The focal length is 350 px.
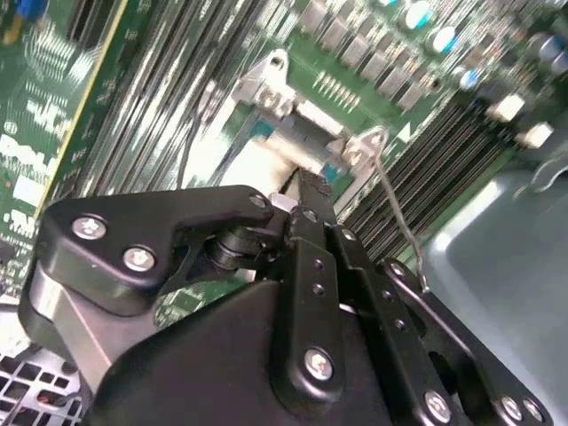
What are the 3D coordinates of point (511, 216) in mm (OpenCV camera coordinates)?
(107, 3, 163)

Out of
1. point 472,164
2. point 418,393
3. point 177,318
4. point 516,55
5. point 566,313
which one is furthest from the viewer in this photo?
point 177,318

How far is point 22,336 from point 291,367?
0.831 ft

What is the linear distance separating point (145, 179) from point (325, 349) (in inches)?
5.12

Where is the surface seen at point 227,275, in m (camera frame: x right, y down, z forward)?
(-0.018, 0.021, 0.112)

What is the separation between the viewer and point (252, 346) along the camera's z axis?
0.07m

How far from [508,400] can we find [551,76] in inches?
5.51

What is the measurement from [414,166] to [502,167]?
45 millimetres

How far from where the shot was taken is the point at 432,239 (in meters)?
0.19

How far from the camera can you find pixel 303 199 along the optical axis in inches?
5.41

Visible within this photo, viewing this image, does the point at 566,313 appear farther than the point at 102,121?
No

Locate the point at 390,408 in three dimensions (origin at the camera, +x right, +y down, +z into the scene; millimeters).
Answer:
(22, 40, 71)

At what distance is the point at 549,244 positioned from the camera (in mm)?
141

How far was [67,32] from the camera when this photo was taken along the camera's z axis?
13.7 cm

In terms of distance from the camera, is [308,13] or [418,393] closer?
[418,393]

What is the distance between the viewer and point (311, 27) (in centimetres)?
13.6

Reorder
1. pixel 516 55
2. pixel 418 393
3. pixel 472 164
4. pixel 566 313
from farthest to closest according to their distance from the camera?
pixel 472 164 → pixel 516 55 → pixel 566 313 → pixel 418 393

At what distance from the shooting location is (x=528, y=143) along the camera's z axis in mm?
150

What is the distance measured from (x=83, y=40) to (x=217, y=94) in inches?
2.08

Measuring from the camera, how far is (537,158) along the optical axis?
16.2 centimetres

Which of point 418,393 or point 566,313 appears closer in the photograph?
point 418,393

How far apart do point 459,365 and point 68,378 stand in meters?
0.26

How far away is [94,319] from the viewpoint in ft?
0.21
